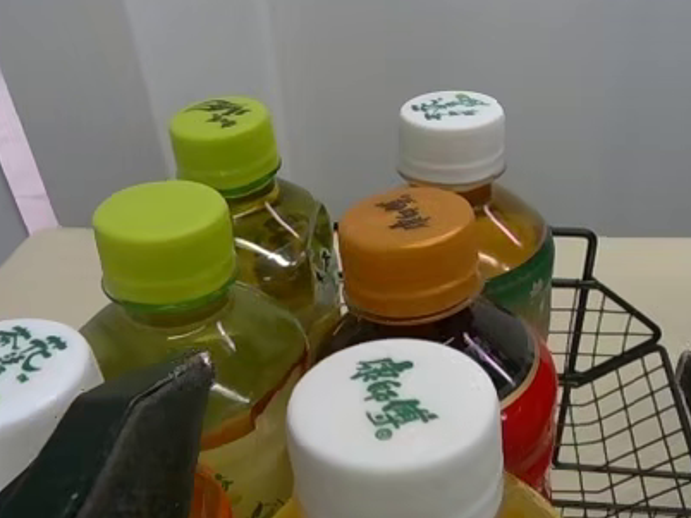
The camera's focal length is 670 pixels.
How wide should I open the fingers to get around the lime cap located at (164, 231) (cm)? 3.0 centimeters
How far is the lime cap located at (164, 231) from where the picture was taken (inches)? 5.8 inches
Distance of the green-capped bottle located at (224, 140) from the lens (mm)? 197 millimeters
